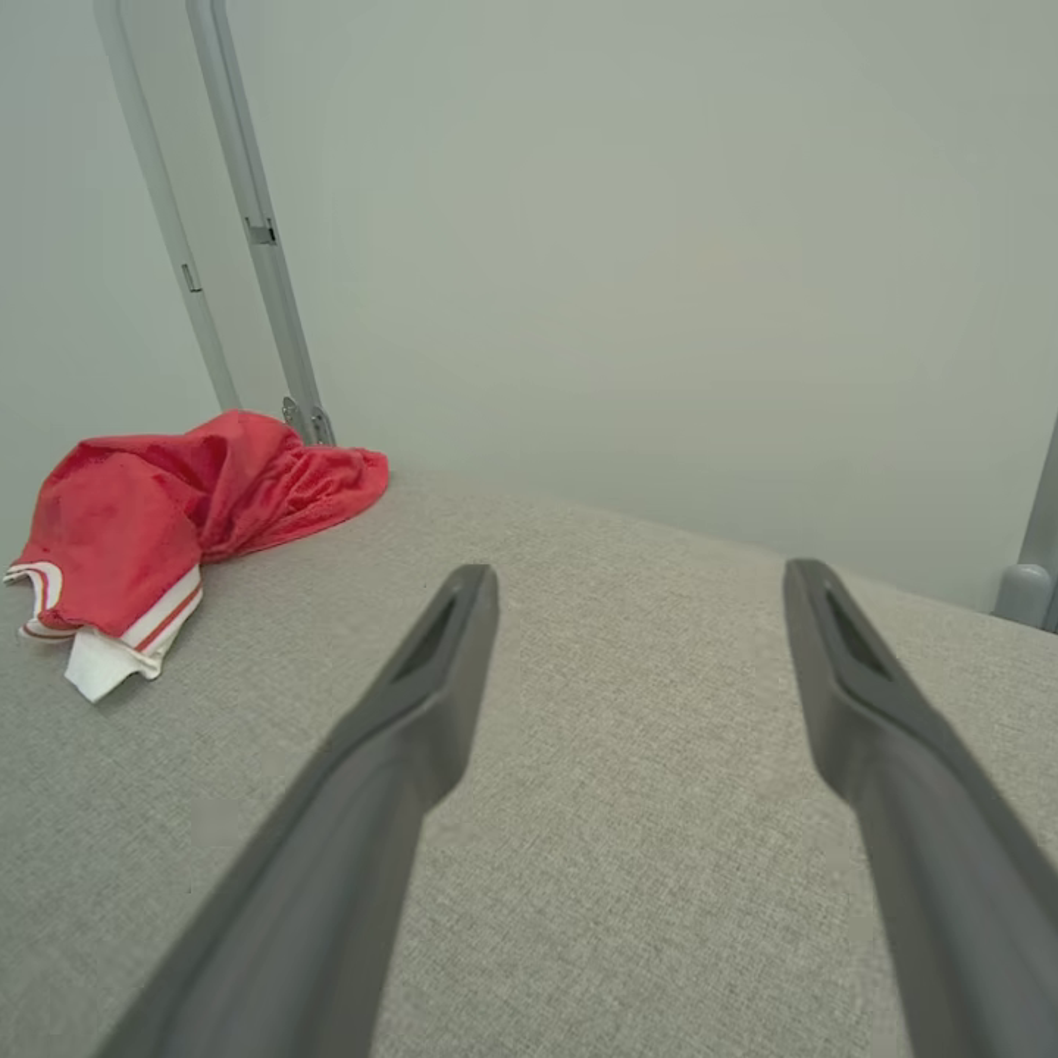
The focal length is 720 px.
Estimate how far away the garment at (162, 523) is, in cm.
40.8
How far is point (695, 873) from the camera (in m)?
0.240
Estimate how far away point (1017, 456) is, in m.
0.596
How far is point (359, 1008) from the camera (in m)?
0.060
